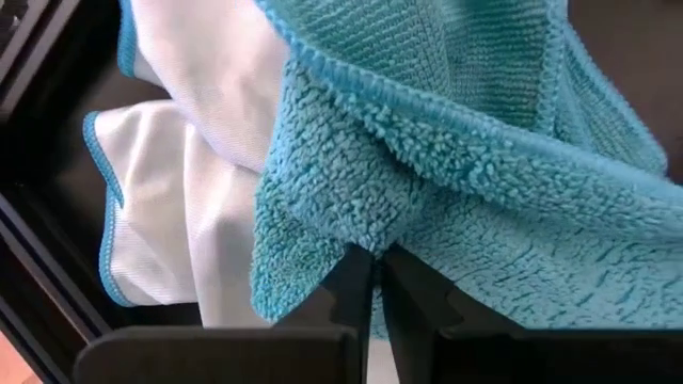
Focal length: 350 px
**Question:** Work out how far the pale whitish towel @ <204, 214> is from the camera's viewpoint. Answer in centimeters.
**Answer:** 14 cm

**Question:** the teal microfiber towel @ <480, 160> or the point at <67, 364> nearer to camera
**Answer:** the teal microfiber towel @ <480, 160>

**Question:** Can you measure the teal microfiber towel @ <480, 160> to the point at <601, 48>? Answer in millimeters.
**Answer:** 90 mm

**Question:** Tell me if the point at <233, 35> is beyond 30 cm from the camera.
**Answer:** nope

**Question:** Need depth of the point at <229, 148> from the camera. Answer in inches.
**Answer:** 5 in

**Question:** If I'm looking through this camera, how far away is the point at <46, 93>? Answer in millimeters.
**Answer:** 183 mm

